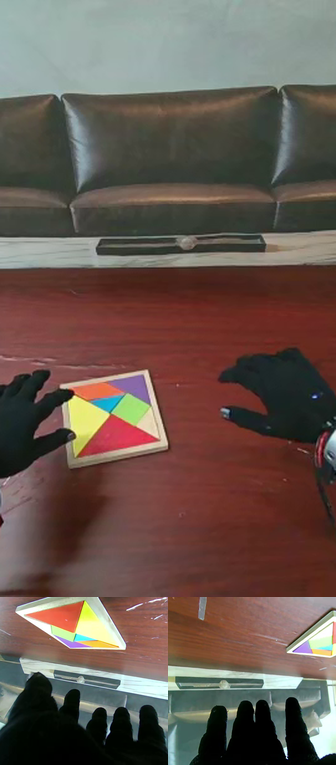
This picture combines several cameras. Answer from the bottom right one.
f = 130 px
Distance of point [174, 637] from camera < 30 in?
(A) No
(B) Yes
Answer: B
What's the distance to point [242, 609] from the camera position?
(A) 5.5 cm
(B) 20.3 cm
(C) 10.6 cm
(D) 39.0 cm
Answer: B
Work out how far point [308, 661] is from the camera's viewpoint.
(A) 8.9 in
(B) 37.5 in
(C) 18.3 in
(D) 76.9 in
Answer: C
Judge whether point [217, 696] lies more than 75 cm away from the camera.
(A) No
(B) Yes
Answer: A
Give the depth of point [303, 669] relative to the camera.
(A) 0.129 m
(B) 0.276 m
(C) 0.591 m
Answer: C
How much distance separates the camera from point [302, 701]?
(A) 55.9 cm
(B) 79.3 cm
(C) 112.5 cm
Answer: B
